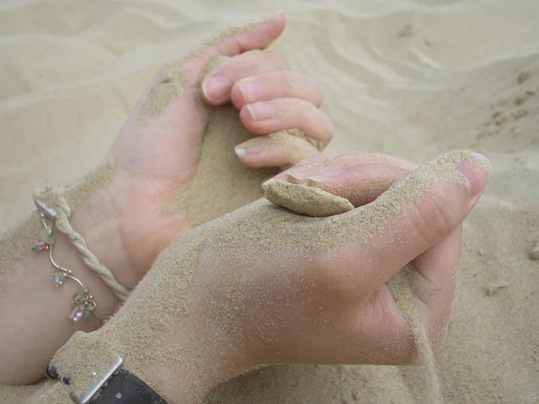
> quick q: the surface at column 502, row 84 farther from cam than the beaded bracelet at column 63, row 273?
Yes.
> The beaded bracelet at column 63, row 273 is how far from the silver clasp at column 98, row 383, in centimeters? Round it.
Roughly 9 cm.
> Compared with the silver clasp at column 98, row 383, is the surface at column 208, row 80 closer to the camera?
No.
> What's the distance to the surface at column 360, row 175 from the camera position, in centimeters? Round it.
Roughly 25 cm.
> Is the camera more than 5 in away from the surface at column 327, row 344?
Yes.
